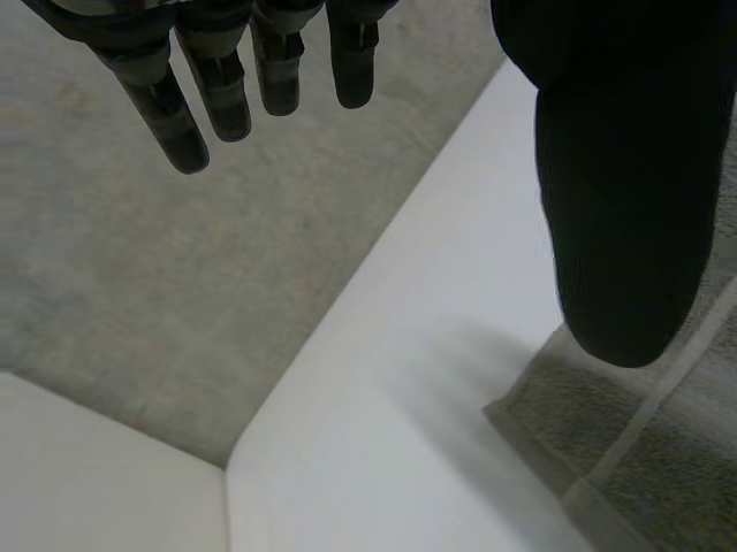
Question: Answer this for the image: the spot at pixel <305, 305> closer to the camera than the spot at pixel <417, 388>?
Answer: Nope.

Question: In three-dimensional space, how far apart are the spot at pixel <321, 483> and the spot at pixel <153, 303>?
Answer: ~33.4 cm

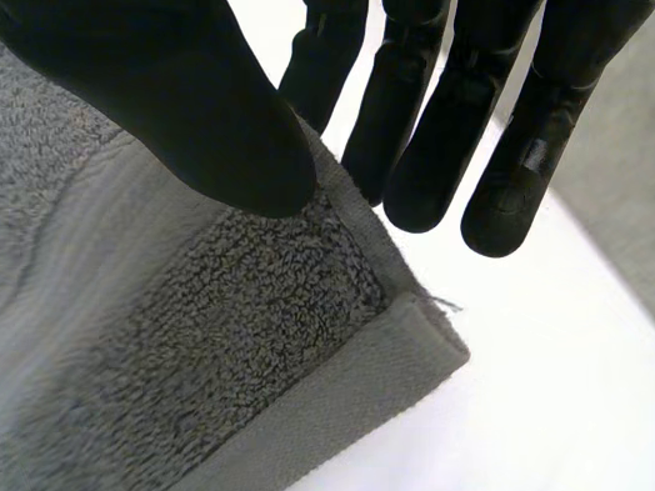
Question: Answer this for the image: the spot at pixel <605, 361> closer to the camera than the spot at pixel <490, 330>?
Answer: Nope.

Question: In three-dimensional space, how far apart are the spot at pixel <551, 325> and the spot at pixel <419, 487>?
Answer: ~25.9 cm

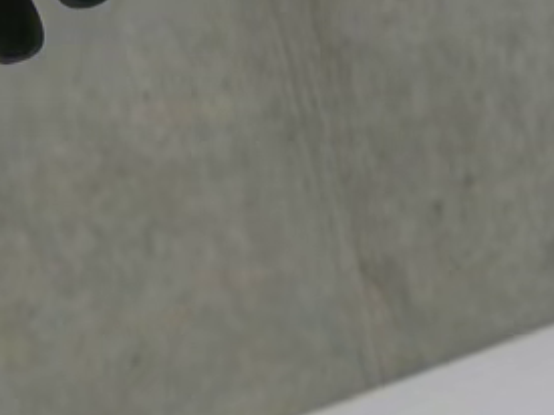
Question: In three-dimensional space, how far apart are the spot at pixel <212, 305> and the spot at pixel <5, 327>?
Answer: ~17.3 cm

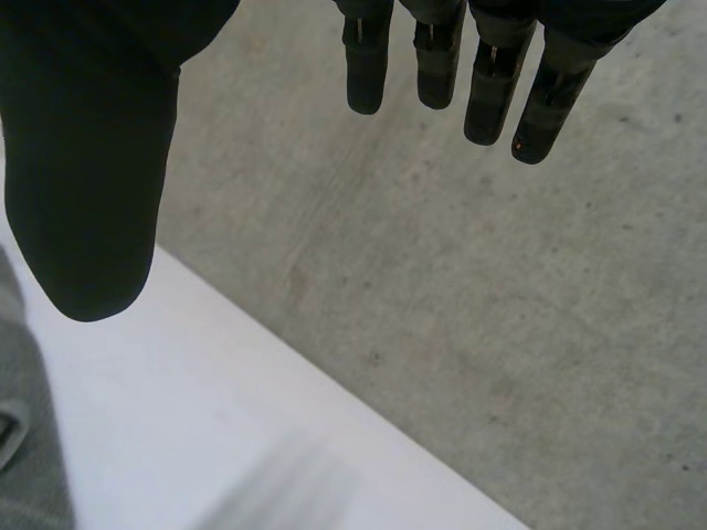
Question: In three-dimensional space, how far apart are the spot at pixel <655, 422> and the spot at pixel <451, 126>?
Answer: ~50.9 cm

